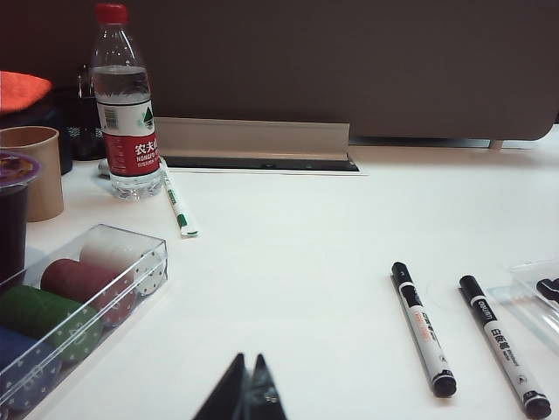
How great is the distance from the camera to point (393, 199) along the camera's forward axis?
0.568 m

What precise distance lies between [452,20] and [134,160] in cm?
55.2

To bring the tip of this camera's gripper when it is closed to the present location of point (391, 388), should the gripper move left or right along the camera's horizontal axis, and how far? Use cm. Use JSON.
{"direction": "right", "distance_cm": 8.4}

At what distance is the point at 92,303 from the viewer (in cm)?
29.4

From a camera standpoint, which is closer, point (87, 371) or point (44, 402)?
point (44, 402)

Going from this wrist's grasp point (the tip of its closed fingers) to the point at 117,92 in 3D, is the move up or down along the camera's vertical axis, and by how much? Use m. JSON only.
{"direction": "up", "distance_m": 0.175}

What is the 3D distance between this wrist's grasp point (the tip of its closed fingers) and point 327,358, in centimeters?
22.6

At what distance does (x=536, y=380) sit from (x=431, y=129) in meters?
0.564

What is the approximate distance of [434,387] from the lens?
0.913 feet

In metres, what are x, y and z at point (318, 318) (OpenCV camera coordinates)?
(0.027, 0.093, 0.342)

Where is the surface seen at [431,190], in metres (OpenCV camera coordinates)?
(0.221, -0.032, 0.605)

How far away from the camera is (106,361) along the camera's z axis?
0.291 metres

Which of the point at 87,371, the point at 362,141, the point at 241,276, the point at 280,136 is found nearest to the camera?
the point at 87,371

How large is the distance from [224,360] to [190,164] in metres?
0.414

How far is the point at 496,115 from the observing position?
0.758m

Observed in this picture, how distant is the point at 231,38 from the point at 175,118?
164 mm

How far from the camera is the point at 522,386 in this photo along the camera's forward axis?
0.908ft

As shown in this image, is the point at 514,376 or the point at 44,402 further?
the point at 514,376

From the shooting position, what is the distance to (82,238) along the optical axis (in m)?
0.360

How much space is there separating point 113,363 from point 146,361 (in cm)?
2.3

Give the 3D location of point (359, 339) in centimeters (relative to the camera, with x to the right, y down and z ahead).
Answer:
(5.9, 10.4, 32.3)

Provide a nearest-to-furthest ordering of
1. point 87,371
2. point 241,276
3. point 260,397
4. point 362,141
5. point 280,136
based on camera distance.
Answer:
point 260,397 < point 87,371 < point 241,276 < point 280,136 < point 362,141

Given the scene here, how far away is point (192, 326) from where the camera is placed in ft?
1.068

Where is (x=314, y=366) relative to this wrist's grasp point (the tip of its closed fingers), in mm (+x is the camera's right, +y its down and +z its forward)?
(30, 78, 202)

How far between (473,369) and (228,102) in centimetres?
56.7

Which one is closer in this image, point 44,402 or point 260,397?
point 260,397

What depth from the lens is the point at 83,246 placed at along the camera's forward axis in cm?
35.2
